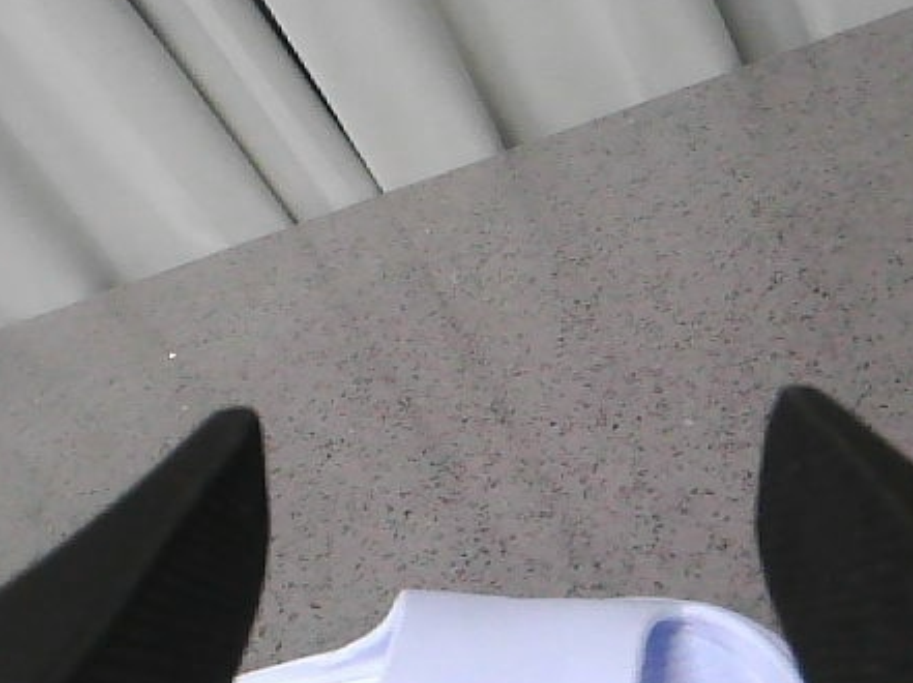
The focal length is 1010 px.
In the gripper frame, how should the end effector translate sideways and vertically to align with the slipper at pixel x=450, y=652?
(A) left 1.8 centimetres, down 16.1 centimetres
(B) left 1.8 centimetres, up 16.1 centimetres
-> A
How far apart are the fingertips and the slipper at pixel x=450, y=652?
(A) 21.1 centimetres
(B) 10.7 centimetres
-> A
